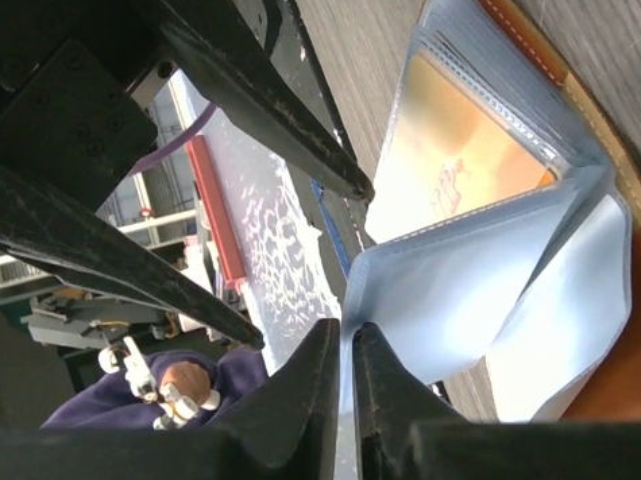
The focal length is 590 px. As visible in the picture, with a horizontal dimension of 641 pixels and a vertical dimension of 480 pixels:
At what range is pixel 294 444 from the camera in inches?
2.70

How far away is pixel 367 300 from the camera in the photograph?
0.424 feet

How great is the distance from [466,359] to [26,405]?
14.208 ft

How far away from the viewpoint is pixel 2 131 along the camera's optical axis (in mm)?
159

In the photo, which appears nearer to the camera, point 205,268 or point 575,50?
point 575,50

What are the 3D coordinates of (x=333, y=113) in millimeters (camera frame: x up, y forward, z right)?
(67, 314, 8)

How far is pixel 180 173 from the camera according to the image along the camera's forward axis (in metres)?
3.787

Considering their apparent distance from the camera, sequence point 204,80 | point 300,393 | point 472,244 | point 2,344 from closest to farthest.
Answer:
point 300,393 → point 472,244 → point 204,80 → point 2,344

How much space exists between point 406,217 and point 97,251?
0.332 feet

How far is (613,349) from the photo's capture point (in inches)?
5.36

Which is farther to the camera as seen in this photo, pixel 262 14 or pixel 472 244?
pixel 262 14

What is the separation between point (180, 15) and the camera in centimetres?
14.6

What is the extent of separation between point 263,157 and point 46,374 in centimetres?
404.6

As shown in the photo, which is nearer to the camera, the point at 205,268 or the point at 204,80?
the point at 204,80

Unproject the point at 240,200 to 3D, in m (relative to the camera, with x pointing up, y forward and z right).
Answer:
(0.043, 0.647, -0.086)

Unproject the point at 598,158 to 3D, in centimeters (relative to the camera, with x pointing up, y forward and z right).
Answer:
(1.9, 13.1, 6.4)

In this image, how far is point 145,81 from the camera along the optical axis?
19.0cm

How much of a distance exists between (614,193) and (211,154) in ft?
2.216

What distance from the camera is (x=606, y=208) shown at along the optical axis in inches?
5.07

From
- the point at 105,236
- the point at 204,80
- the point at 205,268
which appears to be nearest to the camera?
the point at 105,236

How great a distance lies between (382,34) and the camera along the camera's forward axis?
235 millimetres

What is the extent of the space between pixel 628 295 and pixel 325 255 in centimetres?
26.4

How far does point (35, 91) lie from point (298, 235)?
0.285 meters
